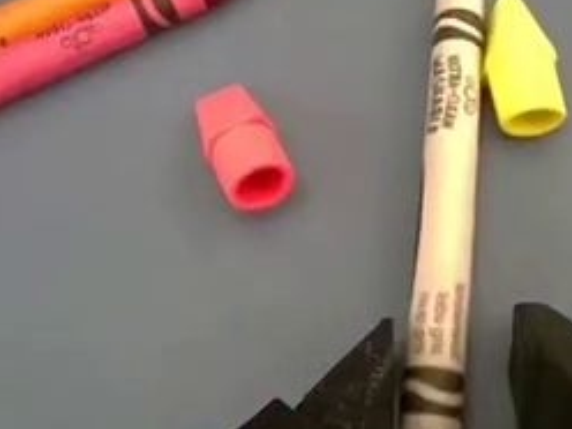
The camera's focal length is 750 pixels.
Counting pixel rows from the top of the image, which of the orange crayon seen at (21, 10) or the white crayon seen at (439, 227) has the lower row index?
the orange crayon
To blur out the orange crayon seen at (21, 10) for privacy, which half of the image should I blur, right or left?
left
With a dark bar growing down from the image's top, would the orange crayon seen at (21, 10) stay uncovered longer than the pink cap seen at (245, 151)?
no
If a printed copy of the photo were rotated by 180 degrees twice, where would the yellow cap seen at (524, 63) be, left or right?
right
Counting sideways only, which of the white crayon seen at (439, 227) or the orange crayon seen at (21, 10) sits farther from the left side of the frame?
the white crayon
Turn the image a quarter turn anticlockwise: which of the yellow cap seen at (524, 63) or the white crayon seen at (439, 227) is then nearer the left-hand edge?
the yellow cap
